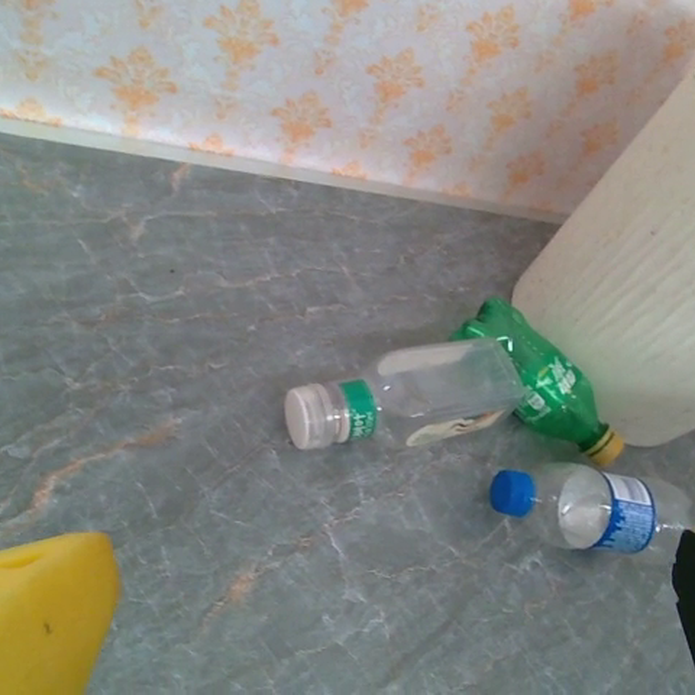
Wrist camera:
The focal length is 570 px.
To slide the white-capped bottle seen at column 424, row 394 toward the green bottle seen at column 559, row 409, which way do I push it, left or right, from the camera's view?
=> right
Rotate this picture by 180°. Which side is the white-capped bottle seen at column 424, row 394 on relative to the green bottle seen at column 559, row 409, right or left?
=> right
Which vertical rule-of-thirds line is the blue cap seen at column 511, row 485 farther from: right or left?
=> left
